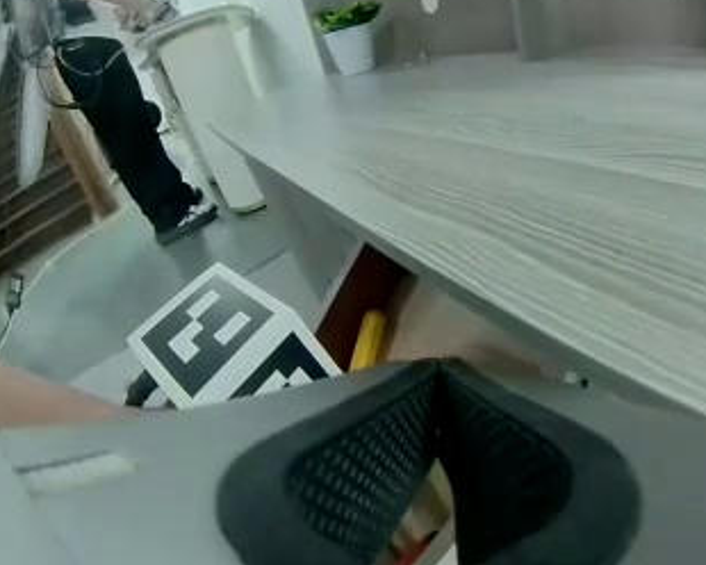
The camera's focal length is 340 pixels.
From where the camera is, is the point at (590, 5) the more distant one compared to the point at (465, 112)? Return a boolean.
True
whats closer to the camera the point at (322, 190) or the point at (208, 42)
The point at (322, 190)
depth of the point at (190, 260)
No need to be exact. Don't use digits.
One thousand two hundred forty-seven millimetres
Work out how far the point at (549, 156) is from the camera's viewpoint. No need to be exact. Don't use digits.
One hundred thirty-four millimetres
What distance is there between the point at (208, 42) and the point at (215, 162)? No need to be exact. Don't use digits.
Four hundred forty-six millimetres
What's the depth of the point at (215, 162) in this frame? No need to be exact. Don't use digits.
One thousand two hundred eighty-three millimetres
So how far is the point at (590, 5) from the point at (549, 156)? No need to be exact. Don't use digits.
Three hundred eighty millimetres
